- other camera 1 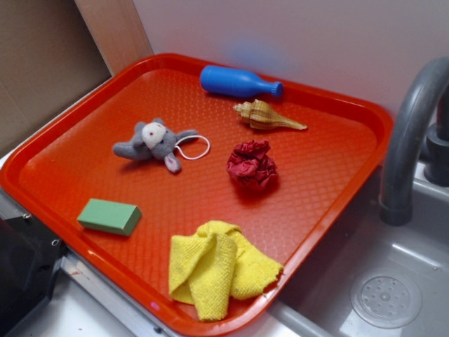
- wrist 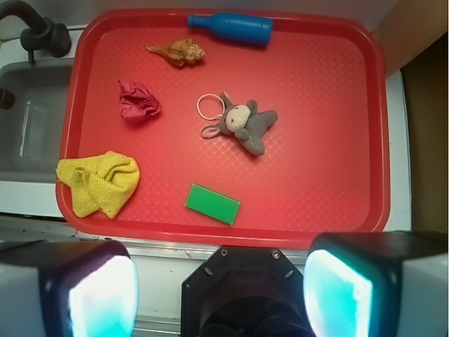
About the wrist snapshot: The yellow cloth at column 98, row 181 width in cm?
8cm.
